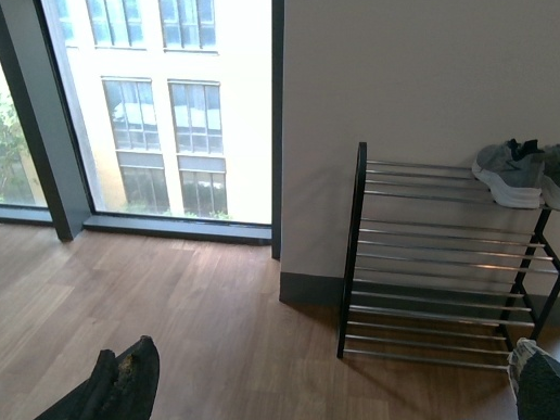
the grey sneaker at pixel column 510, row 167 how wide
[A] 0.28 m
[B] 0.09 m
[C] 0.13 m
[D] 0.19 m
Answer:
C
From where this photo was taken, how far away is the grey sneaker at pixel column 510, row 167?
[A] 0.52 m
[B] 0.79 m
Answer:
B
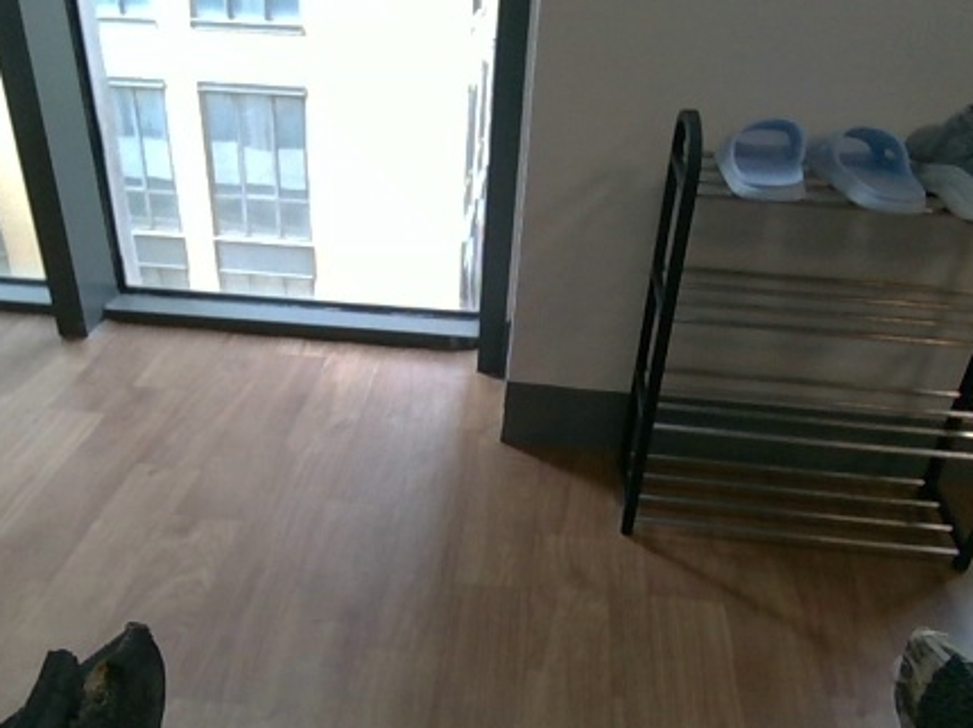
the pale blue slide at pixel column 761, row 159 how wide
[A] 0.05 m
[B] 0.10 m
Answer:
B
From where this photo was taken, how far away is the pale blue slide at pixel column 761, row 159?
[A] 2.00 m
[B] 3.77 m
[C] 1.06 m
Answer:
C
